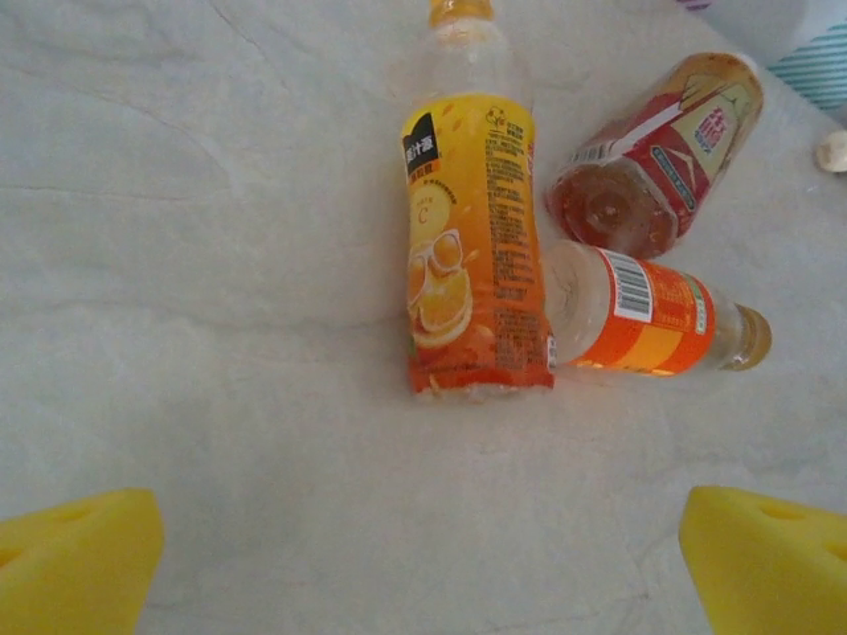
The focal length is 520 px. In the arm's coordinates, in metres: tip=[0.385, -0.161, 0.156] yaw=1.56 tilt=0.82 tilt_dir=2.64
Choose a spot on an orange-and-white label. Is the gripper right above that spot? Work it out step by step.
Orange-and-white label: at (649, 318)
Going straight down, the gripper lands at: (267, 480)
Error right in the image ~ 0.151 m
Error up in the image ~ 0.069 m
Image right, in the arm's axes = (cos(yaw), sin(yaw)) = (cos(1.56), sin(1.56)) = (0.011, 1.000)
Image up, in the arm's axes = (-sin(yaw), cos(yaw)) = (-1.000, 0.011)
Move = error right * image right + error up * image up = 0.151 * (0.011, 1.000) + 0.069 * (-1.000, 0.011) = (-0.067, 0.152) m
Goal = tip + move = (0.385, -0.161) + (-0.067, 0.152) = (0.318, -0.009) m
Length of the move = sqrt((-0.067)**2 + 0.152**2) = 0.166 m
Lined up (within 0.02 m)? 0.166 >= 0.02, so no
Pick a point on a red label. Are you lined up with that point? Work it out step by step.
Red label: at (662, 152)
Going straight down, the gripper lands at: (267, 480)
Error right in the image ~ 0.162 m
Error up in the image ~ 0.150 m
Image right, in the arm's axes = (cos(yaw), sin(yaw)) = (cos(1.56), sin(1.56)) = (0.011, 1.000)
Image up, in the arm's axes = (-sin(yaw), cos(yaw)) = (-1.000, 0.011)
Move = error right * image right + error up * image up = 0.162 * (0.011, 1.000) + 0.150 * (-1.000, 0.011) = (-0.148, 0.164) m
Goal = tip + move = (0.385, -0.161) + (-0.148, 0.164) = (0.237, 0.003) m
Length of the move = sqrt((-0.148)**2 + 0.164**2) = 0.221 m
Lined up (within 0.02 m)? 0.221 >= 0.02, so no
